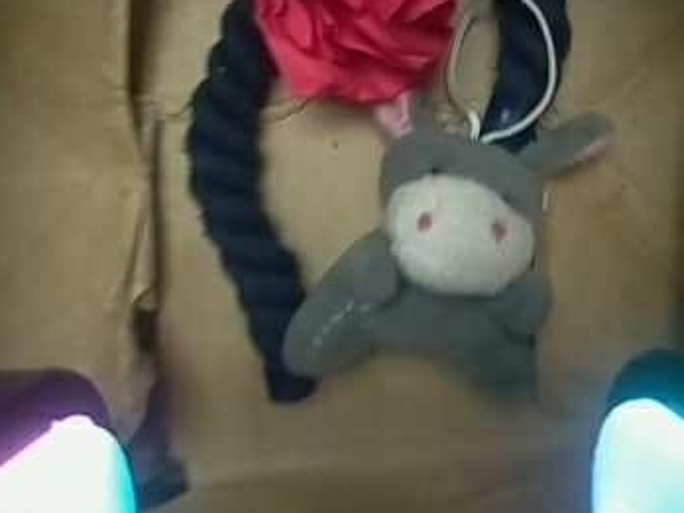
[INFO] lens-to-spot at pixel 574,435 distance (cm): 17.9
[INFO] distance from the spot at pixel 421,173 to the spot at pixel 629,144 (cm): 6.7
[INFO] the spot at pixel 421,173 depth (from camera) (cm): 14.2
[INFO] the spot at pixel 447,449 distance from viewpoint (cm): 18.0
